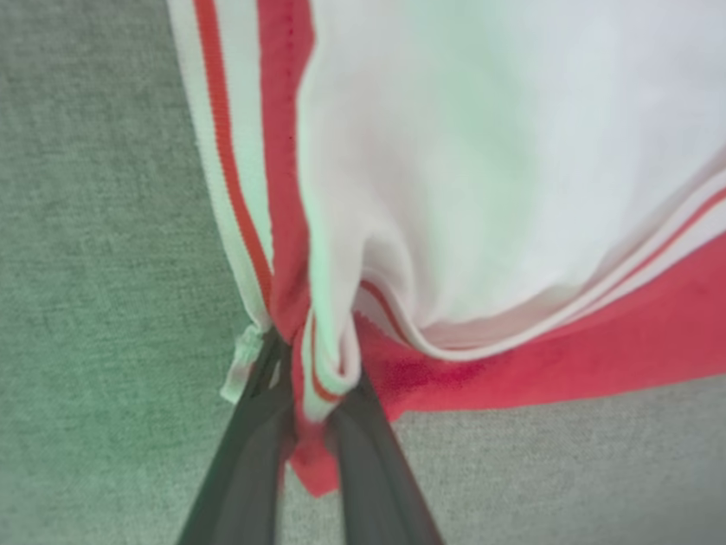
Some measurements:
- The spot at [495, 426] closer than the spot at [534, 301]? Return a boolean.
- False
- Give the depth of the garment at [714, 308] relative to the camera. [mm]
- About 118 mm
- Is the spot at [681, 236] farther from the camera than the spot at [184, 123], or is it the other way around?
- The spot at [681, 236]
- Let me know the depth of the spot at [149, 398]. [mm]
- About 93 mm
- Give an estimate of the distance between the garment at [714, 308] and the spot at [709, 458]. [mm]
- About 79 mm
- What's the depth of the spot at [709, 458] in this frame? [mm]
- About 161 mm
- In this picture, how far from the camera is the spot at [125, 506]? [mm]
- About 105 mm
